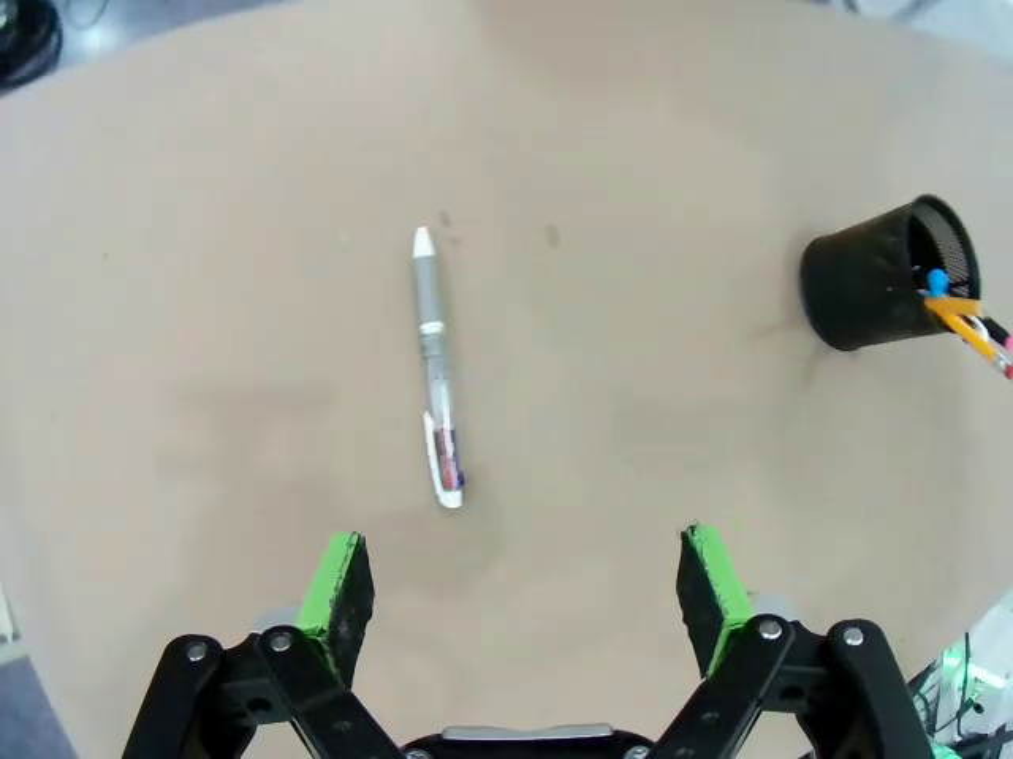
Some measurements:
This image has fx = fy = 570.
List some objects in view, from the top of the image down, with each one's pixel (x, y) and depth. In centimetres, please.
- blue pen: [937, 280]; 22.4 cm
- black mesh pen holder: [865, 283]; 27.8 cm
- yellow pencil: [939, 305]; 23.9 cm
- yellow pencil: [953, 321]; 23.6 cm
- silver pen: [447, 476]; 28.0 cm

